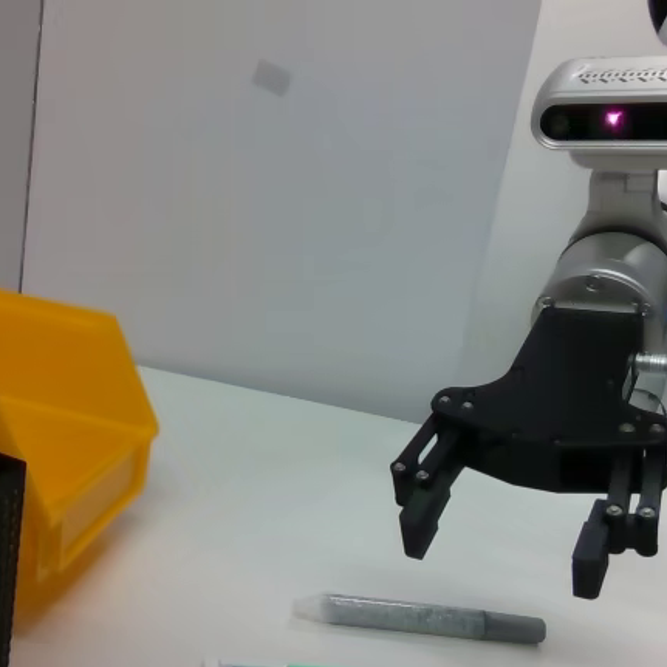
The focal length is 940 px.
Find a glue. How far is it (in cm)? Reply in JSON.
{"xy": [421, 616], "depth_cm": 48.1}
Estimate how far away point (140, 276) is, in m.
0.84
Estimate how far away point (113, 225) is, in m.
0.83
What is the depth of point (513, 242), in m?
2.52
